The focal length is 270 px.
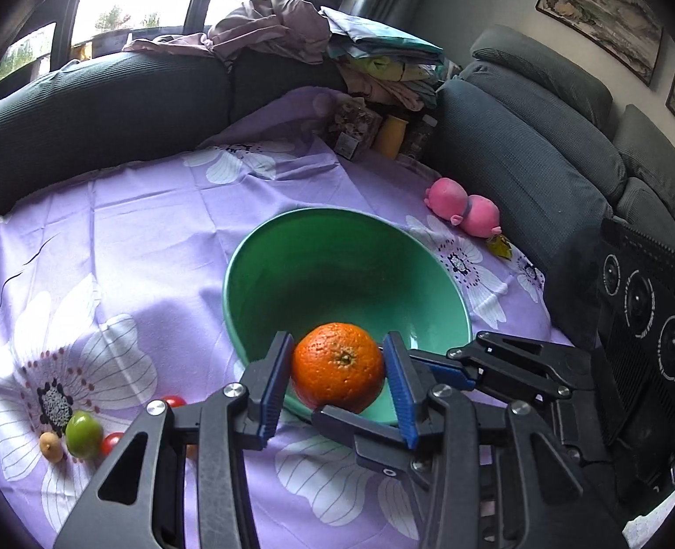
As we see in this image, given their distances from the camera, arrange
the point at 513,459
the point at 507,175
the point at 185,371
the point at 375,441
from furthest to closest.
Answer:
the point at 507,175 → the point at 185,371 → the point at 375,441 → the point at 513,459

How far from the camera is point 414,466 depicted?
0.223ft

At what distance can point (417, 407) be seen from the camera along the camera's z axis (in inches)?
2.82

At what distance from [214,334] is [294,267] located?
11.8cm

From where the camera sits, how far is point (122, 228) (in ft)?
0.833

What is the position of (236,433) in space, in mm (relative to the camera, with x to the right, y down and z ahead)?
(-29, 45, 63)

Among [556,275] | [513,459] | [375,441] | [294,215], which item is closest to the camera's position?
[513,459]

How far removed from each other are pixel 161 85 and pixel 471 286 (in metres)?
0.657

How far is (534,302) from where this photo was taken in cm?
46.1

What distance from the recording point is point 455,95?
2.092 ft

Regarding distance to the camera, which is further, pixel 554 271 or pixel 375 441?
pixel 554 271

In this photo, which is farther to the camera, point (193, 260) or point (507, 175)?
point (507, 175)

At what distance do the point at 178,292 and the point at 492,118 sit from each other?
32.99 inches

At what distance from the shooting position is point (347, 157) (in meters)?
0.547

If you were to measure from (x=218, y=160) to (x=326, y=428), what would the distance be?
43.5 centimetres

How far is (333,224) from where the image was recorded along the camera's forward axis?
10.76 inches

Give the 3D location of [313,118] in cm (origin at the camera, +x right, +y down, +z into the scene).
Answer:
(-5.3, -33.9, 51.8)

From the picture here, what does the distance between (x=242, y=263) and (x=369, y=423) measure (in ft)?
0.518

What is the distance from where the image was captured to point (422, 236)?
41.3cm

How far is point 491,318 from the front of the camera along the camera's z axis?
36.6 centimetres

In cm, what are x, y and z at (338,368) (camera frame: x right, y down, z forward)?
(0.0, 3.6, 10.0)

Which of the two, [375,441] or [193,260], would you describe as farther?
[193,260]

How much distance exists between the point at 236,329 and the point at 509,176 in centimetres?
70.4
